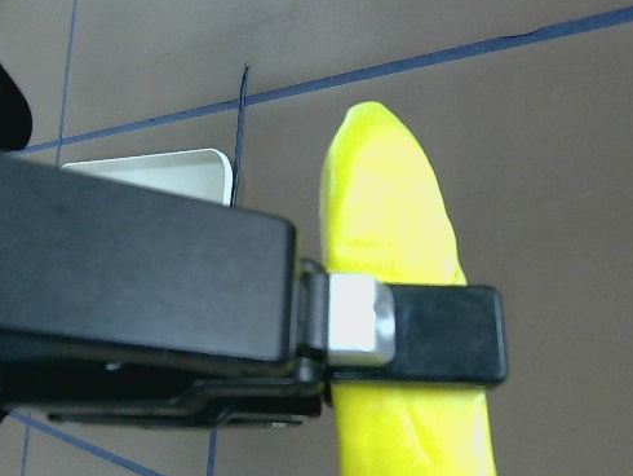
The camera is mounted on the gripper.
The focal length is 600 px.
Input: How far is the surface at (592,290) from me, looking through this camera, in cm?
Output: 36.7 cm
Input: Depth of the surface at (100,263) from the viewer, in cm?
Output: 8.8 cm
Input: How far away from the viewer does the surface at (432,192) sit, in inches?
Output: 5.9 in
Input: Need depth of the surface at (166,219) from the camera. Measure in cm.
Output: 9.1 cm
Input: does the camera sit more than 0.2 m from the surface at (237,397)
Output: no
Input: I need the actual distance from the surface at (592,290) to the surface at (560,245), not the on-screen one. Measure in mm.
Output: 36 mm
